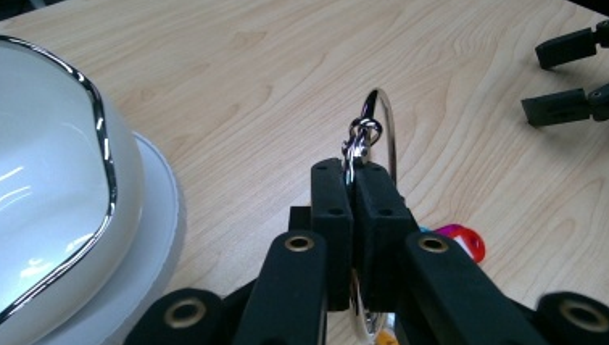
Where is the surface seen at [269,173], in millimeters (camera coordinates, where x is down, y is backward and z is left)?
(1, -237, 23)

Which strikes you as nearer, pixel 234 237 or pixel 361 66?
pixel 234 237

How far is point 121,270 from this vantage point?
185 millimetres

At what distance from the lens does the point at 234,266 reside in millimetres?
200

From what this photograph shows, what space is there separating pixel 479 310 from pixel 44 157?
214 millimetres

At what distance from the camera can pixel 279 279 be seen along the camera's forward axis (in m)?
0.062

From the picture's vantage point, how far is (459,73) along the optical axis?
30.3 centimetres

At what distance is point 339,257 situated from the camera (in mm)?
81

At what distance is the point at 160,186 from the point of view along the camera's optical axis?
0.215 meters

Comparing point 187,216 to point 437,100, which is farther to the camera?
point 437,100

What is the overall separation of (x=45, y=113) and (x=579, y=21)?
1.564 ft

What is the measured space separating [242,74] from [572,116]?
0.822 feet

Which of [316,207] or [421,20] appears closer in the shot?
[316,207]

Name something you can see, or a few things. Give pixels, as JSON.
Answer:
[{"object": "metal key ring", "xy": [376, 133]}]

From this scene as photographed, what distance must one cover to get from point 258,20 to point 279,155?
6.62 inches

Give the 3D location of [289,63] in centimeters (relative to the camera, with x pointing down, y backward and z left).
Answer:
(-9.5, -30.4, 1.3)

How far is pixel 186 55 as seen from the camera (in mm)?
307

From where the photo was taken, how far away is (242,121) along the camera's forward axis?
263 millimetres
